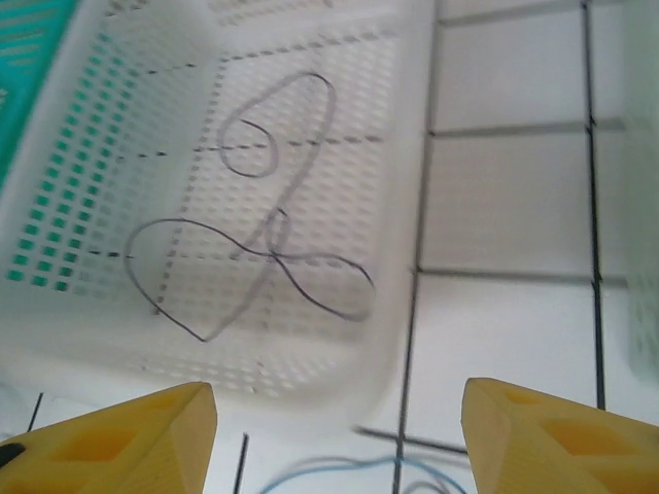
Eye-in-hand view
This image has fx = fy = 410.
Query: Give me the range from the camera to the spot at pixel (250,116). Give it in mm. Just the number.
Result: 348
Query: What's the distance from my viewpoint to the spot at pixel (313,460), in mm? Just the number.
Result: 246
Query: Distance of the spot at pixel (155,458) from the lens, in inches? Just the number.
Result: 2.6
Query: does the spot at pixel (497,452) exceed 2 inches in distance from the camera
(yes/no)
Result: Yes.
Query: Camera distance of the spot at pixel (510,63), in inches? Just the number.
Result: 11.2
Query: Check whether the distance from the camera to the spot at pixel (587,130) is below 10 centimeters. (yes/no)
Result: No.
